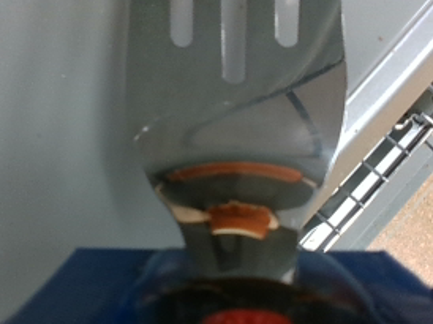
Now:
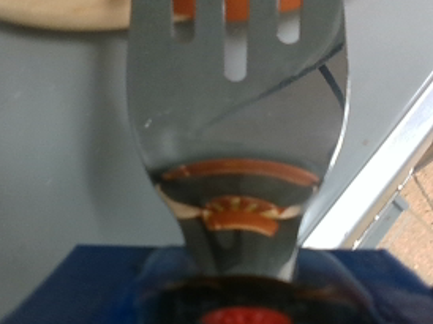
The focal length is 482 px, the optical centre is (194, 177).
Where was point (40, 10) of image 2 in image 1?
out of view
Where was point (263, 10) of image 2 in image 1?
moved
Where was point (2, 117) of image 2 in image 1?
[23, 16]
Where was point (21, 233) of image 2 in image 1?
[38, 123]
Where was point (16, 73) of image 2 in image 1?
out of view
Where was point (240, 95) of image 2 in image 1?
moved
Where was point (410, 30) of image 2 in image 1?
out of view
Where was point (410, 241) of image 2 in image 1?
out of view
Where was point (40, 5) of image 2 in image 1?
out of view
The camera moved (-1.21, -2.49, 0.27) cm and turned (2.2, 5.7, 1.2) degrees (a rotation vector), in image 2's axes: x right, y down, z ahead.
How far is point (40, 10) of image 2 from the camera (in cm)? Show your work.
Same point in image 1: out of view, so can't triangulate
Depth ~ 13.3 cm
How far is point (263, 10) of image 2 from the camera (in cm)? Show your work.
Same point in image 1: it moved, so can't triangulate
Depth ~ 10.6 cm
